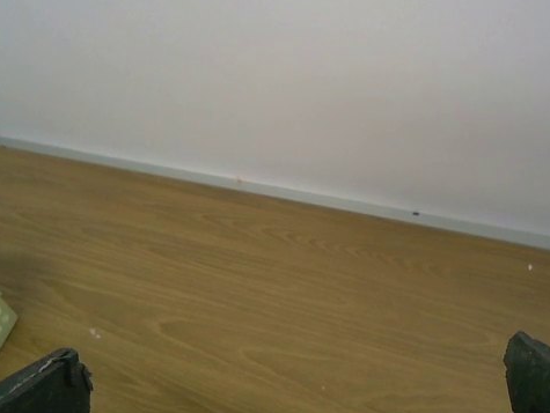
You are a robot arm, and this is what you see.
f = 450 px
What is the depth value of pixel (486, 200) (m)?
0.548 meters
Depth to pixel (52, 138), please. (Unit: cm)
82.0 centimeters
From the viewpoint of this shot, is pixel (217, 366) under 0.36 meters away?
no
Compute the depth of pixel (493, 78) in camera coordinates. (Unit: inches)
17.2 inches
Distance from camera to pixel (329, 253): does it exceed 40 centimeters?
yes
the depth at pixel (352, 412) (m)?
0.427 meters
